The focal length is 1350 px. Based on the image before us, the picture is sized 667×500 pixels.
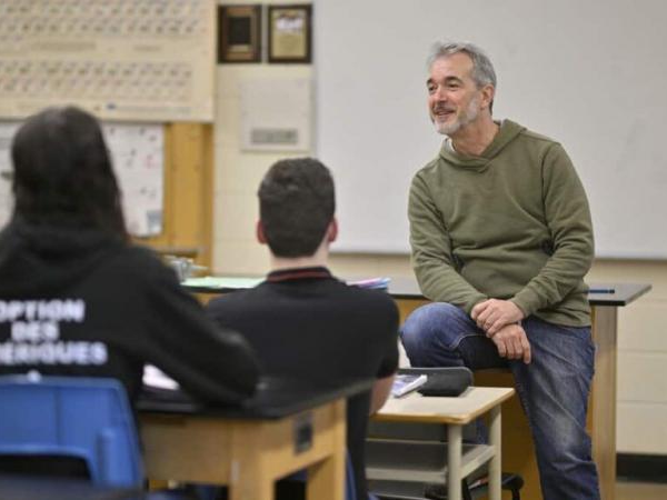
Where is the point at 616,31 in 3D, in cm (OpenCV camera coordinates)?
(116, -90, 555)

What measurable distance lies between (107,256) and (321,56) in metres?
3.66

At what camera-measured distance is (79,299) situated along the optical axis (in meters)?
2.26

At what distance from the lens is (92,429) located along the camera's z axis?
2.18 m

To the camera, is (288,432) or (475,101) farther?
(475,101)

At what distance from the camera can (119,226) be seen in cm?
235

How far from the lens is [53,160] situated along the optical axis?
2273mm

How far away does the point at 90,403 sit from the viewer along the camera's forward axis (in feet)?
7.10

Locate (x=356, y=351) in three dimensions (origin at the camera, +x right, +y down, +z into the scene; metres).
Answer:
(0.05, 0.20, 2.71)

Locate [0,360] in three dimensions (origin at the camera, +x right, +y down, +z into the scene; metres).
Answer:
(-0.57, 0.19, 2.30)

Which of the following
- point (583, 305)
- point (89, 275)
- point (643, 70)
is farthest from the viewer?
point (643, 70)

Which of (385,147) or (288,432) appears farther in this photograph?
(385,147)

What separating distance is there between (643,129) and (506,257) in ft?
5.58

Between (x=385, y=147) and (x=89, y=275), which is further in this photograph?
(x=385, y=147)

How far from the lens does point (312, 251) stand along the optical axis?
274 cm

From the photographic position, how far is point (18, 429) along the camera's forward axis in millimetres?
2223

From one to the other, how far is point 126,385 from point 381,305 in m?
0.70

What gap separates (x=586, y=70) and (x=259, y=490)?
3.72m

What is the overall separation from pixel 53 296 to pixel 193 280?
2383 mm

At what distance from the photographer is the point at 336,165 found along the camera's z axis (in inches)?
230

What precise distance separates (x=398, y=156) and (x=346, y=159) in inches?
9.0

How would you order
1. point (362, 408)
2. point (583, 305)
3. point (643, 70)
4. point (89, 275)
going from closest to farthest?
point (89, 275)
point (362, 408)
point (583, 305)
point (643, 70)

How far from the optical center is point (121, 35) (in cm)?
599
